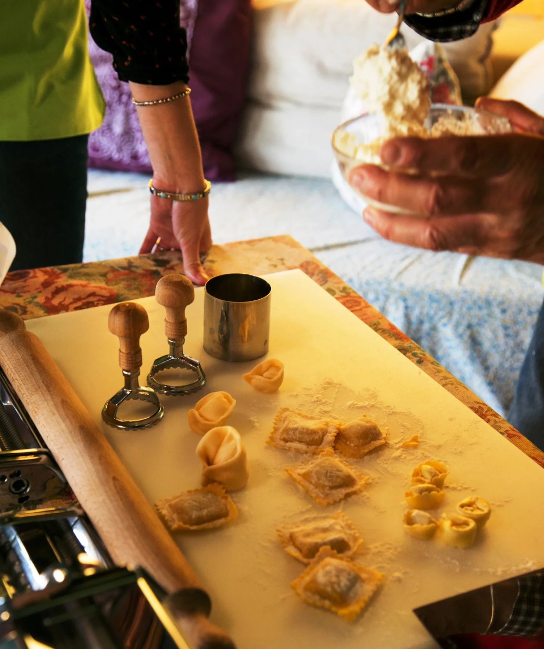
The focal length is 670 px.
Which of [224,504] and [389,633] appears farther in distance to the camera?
[224,504]

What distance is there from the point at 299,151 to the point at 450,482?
1804 millimetres

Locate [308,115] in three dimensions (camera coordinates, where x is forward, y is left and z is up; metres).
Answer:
(2.32, -0.13, 0.72)

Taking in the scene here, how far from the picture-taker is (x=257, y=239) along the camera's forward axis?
4.63 feet

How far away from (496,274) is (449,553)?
1333 millimetres

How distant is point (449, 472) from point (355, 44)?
5.97 ft

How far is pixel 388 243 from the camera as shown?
204cm

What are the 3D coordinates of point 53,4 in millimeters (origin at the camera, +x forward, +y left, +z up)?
(1210, 395, 580)

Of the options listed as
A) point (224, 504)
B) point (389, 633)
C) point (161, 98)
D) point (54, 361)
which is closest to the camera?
point (389, 633)

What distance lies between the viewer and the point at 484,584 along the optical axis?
2.01 ft

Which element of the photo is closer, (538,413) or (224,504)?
(224,504)

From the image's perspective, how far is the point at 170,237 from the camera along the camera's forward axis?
51.7 inches

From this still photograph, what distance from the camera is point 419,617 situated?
1.90 feet

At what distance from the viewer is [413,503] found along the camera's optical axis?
683 millimetres

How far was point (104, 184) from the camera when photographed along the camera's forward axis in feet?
7.64

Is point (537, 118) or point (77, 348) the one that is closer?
point (537, 118)

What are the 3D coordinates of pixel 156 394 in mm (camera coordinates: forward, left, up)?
(845, 146, -89)

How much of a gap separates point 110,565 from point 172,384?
1.07 ft

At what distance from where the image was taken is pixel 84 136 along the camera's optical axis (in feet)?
4.50

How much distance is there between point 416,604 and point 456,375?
1187 millimetres

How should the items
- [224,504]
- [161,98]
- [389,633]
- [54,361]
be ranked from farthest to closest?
[161,98] → [54,361] → [224,504] → [389,633]

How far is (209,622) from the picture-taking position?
52 centimetres

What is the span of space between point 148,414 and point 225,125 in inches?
67.8
